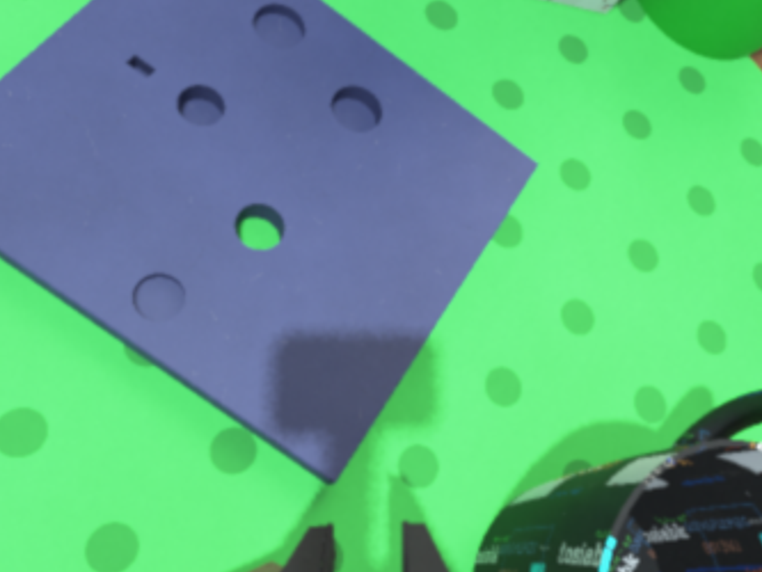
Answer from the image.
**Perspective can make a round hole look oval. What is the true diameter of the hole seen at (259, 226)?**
0.015m

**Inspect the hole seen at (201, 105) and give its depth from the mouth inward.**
0.009m

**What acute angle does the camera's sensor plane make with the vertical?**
67 deg

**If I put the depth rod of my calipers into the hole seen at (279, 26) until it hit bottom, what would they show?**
0.005m

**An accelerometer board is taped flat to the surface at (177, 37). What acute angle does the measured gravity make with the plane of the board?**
90 deg

